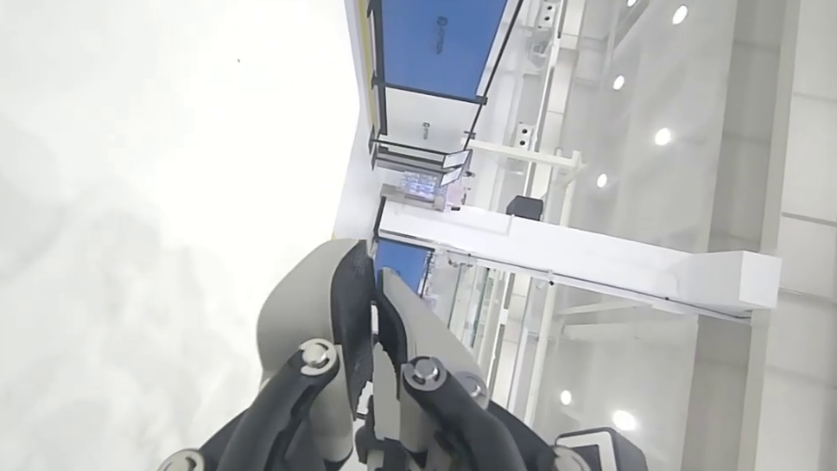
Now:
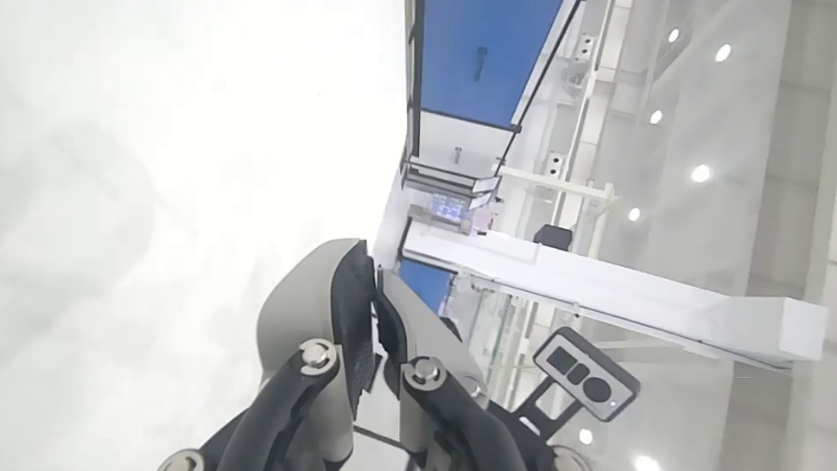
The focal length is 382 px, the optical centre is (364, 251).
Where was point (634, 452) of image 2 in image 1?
[612, 407]
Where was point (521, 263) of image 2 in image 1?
[495, 235]
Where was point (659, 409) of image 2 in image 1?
[633, 365]
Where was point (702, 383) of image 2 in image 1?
[670, 337]
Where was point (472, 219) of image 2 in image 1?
[445, 195]
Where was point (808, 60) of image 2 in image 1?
[759, 18]
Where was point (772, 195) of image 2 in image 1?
[729, 153]
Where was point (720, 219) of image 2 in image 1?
[682, 180]
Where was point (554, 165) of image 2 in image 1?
[523, 136]
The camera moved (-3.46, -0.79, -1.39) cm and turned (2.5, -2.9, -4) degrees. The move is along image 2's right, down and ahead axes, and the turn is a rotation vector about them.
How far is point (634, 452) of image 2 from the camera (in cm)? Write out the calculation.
Same point in image 1: (612, 407)
Lens distortion: small
Corrected for the turn = (612, 407) rotated by (-2.5, 2.9, 4) degrees = (633, 451)
Shift in x = 633 - 634 = -1 px, too small to triangulate
Depth: about 338.3 cm
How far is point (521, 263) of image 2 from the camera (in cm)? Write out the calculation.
Same point in image 1: (495, 235)
Lens distortion: small
Corrected for the turn = (495, 235) rotated by (-2.5, 2.9, 4) degrees = (517, 262)
Shift in x = 517 - 521 = -4 px, too small to triangulate
Depth: about 328.8 cm
